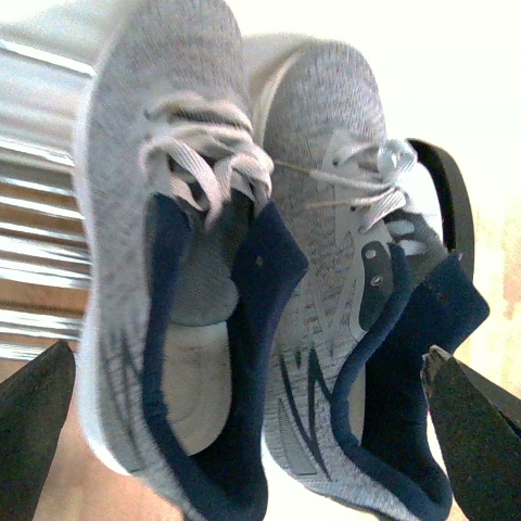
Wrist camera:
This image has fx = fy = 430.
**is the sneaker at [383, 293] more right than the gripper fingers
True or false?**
True.

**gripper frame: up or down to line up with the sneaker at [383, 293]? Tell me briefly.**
The gripper should go down.

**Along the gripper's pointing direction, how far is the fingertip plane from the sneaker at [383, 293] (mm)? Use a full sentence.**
The axial distance from the jaws to the sneaker at [383, 293] is 66 mm.

